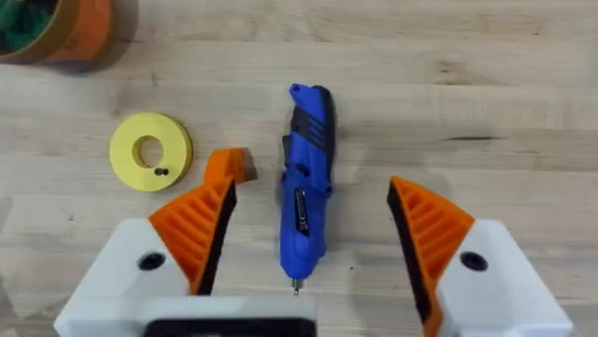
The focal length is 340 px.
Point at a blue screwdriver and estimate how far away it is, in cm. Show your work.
Pixel: (308, 144)
Opposite edges: (303, 280), (311, 87)
Span in pixels = √((311 - 303)² + (280 - 87)²) = 193 px
True span ≈ 19.8 cm
Distance = focal length × true span / span in pixels = 340 × 19.8 / 193 = 34.9 cm
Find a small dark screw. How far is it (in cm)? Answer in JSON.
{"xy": [161, 171], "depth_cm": 36.8}
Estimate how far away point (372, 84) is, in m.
0.380
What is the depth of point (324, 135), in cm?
34.9
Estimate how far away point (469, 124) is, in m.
0.376
